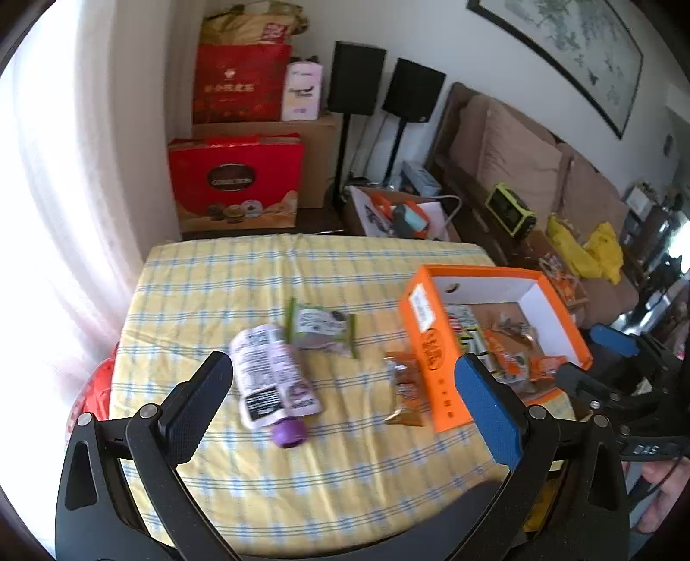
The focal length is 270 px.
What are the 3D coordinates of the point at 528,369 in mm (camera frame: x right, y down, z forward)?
(256, 125, 284)

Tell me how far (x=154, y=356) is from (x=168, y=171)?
347mm

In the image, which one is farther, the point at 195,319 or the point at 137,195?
the point at 137,195

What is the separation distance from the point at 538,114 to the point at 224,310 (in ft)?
5.25

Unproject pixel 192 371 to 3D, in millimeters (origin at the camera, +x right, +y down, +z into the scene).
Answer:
(-156, 97, 233)

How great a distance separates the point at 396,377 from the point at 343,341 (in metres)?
0.07

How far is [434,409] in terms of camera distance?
241mm

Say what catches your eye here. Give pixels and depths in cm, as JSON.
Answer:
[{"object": "table", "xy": [302, 474], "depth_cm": 18.6}]

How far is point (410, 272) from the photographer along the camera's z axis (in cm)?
39.6

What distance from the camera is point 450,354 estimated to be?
0.23 m

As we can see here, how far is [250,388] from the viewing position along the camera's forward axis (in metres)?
0.22

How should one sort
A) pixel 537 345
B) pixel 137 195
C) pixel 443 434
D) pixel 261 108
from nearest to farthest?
pixel 443 434, pixel 137 195, pixel 537 345, pixel 261 108

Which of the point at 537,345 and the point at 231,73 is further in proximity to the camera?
the point at 231,73

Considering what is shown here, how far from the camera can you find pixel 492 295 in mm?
363

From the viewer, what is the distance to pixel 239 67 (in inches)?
17.06

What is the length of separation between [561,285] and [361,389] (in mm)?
850

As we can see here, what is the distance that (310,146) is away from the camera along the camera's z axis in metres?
0.62

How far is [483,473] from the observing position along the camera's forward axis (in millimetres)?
197
